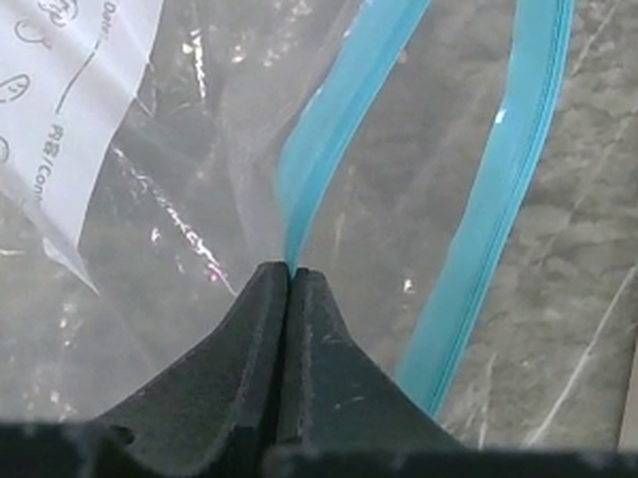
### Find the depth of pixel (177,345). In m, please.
Approx. 0.302 m

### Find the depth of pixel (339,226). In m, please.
Approx. 0.316 m

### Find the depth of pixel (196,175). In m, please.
Approx. 0.298 m

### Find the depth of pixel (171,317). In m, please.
Approx. 0.300 m

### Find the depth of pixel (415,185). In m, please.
Approx. 0.324 m

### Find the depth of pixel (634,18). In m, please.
Approx. 0.347 m

